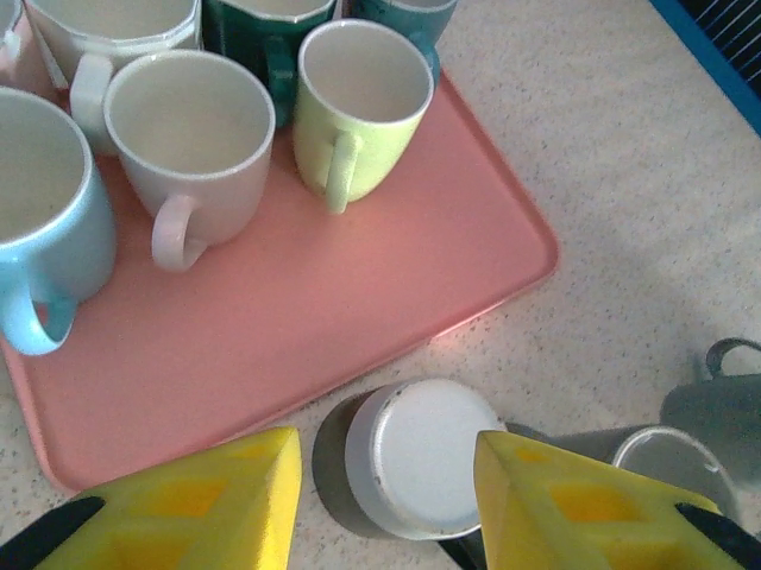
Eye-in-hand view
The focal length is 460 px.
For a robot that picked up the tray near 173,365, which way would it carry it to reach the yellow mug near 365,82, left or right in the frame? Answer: Right
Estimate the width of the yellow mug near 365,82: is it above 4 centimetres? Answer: Yes
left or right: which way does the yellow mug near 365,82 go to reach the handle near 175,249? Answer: Left
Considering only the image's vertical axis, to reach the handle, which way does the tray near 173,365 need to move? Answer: Up
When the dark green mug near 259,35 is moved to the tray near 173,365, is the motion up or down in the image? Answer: Down
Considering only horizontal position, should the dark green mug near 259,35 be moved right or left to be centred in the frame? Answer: Right
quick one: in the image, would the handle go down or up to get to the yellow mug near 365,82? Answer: Up
